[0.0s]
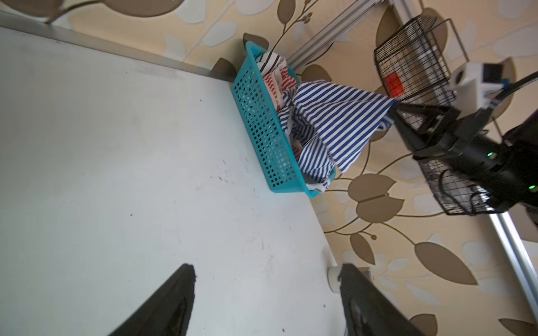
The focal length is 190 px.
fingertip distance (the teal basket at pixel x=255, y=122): 38cm
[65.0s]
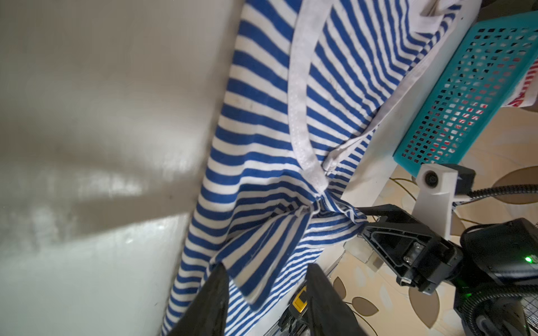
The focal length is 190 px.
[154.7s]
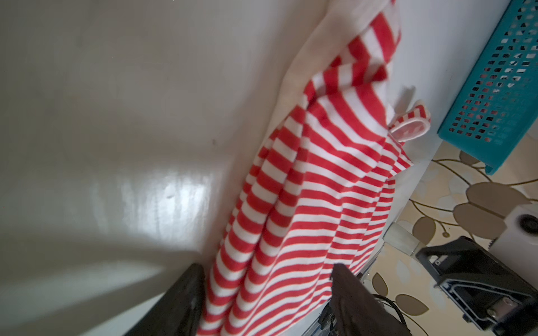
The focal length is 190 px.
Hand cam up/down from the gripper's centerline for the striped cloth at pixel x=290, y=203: up
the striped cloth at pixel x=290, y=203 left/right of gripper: right
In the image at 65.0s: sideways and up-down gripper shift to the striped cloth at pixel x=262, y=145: left by 0cm, up by 5cm
